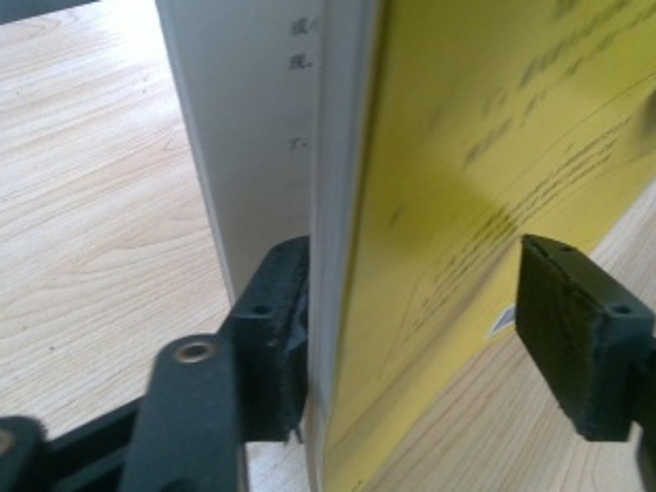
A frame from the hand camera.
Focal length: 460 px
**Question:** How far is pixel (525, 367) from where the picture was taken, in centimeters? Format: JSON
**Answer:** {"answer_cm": 21.0}

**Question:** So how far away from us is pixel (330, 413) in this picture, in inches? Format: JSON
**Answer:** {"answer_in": 3.3}

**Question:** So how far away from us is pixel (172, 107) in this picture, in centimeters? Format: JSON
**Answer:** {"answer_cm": 30.8}

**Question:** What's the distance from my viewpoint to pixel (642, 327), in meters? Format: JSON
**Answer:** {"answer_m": 0.066}

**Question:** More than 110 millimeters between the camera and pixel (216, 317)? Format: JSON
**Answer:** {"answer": true}

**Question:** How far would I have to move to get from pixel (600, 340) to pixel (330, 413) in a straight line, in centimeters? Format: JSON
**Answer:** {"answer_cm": 4.8}

